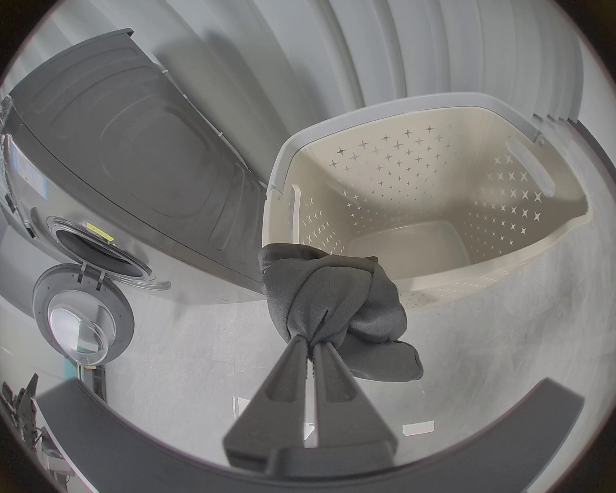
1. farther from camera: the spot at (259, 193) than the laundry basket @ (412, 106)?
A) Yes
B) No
A
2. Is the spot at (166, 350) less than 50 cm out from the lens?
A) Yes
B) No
B
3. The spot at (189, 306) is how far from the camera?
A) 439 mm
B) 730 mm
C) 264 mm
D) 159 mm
B
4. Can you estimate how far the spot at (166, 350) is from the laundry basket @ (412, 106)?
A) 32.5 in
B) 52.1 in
B
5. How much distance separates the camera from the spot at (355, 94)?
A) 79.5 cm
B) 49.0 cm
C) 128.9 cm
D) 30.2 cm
B
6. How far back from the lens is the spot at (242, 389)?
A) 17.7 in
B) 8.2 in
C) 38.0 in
A
